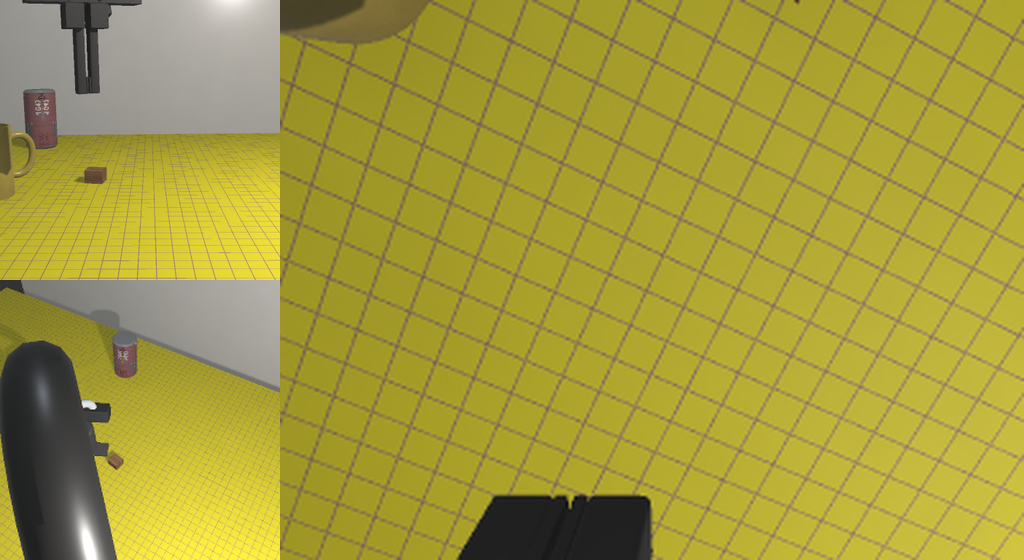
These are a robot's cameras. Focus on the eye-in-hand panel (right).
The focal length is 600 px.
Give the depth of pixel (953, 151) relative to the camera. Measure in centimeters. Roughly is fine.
21 centimeters
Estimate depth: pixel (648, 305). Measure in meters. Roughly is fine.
0.25 meters
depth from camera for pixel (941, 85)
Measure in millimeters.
207 millimeters
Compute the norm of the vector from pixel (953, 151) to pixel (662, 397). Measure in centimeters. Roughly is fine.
15 centimeters
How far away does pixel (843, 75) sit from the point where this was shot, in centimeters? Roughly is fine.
21 centimeters
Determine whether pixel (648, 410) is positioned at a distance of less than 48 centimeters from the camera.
yep
